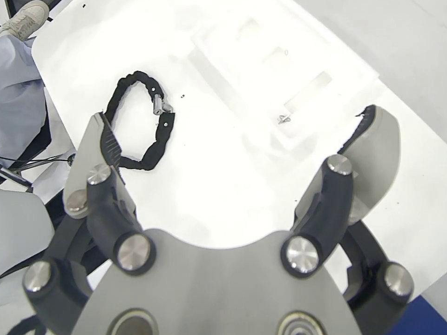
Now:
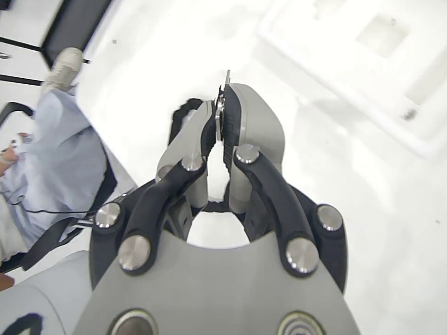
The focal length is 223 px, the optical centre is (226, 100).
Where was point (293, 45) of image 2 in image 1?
[222, 49]
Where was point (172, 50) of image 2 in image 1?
[131, 29]
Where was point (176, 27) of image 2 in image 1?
[140, 10]
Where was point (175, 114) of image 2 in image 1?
[121, 81]
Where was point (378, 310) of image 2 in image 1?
hidden
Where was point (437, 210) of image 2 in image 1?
[292, 193]
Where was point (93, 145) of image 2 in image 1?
[37, 97]
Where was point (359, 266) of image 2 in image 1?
[229, 228]
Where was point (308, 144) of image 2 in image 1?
[216, 128]
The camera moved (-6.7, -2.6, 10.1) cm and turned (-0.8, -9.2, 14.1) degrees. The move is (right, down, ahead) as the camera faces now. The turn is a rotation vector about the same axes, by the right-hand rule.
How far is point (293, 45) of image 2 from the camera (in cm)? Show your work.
In image 1: (222, 49)
Lens distortion: small
Without the rotation = (222, 49) rotated by (0.8, 9.2, -14.1) degrees = (245, 44)
Shift in x = 245 - 293 = -48 px
Pixels from centre = 245 - 226 = 19 px
Depth = (focal length * move right - pixels from centre * move ahead) / shift = (223 * (-6.7) - 19 * 10.1) / (-48) = (-1494.1 - 191.9) / (-48) = -1686 / (-48) = 35.1 cm
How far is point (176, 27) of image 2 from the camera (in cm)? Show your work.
In image 1: (140, 10)
Lens distortion: small
Without the rotation = (140, 10) rotated by (0.8, 9.2, -14.1) degrees = (160, 30)
Shift in x = 160 - 176 = -16 px
Pixels from centre = 160 - 226 = -66 px
Depth = (focal length * move right - pixels from centre * move ahead) / shift = (223 * (-6.7) - (-66) * 10.1) / (-16) = (-1494.1 - (-666.6)) / (-16) = -827.5 / (-16) = 51.7 cm
